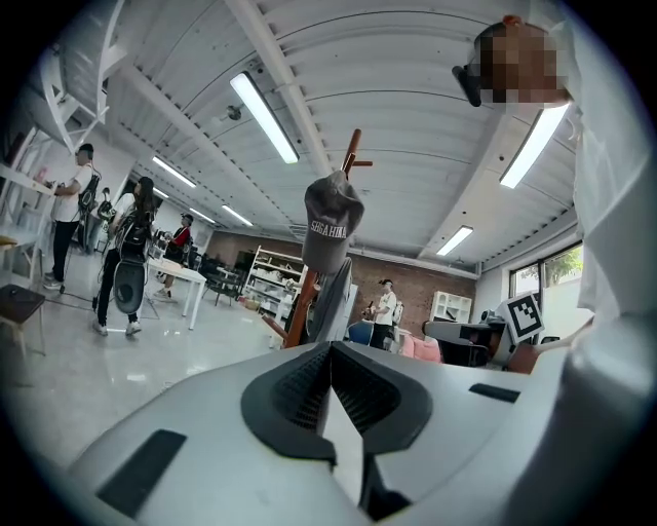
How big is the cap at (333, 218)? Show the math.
Physical size ≈ 26.6 cm
Edges: (330, 274), (336, 171)
Size in the image = √((336 − 330)² + (274 − 171)²) = 103 px
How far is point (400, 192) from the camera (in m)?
2.274
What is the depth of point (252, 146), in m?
2.040
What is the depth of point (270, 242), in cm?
550.0
